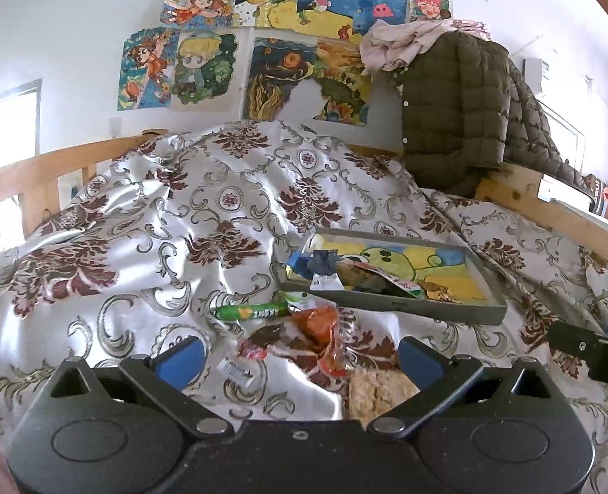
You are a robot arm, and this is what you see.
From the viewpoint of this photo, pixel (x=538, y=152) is 754 millimeters away.
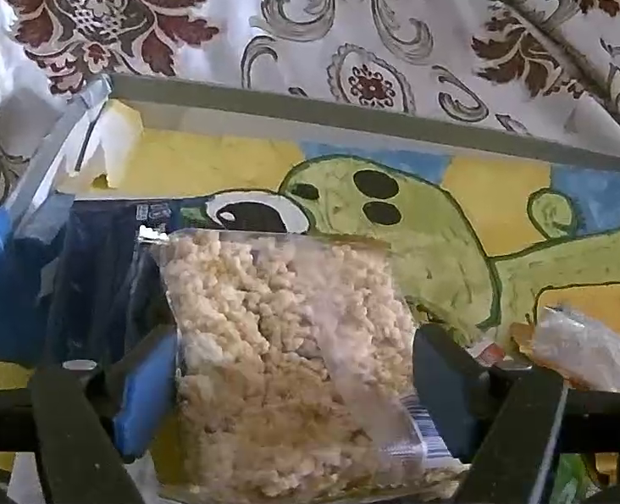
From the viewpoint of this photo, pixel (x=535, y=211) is 352 millimeters away.
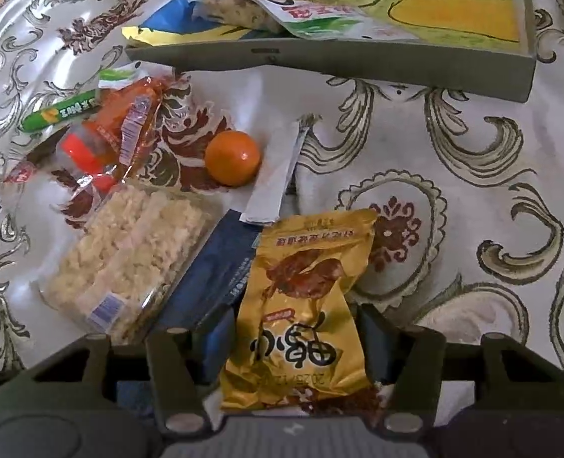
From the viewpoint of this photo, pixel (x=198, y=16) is 359 millimeters away.
